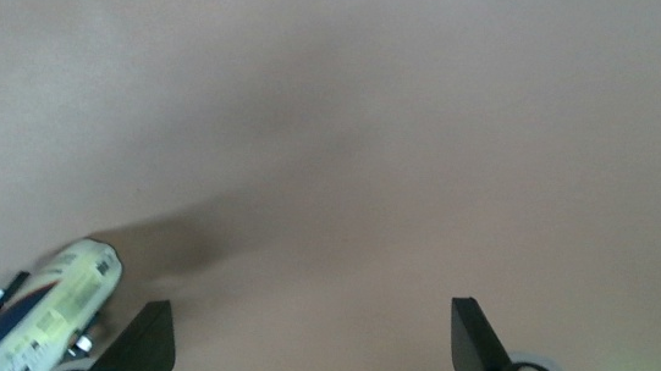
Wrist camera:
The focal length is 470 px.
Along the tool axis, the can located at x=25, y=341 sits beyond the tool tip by 0.24 metres.
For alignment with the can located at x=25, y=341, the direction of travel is left.
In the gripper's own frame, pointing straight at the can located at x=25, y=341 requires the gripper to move down.
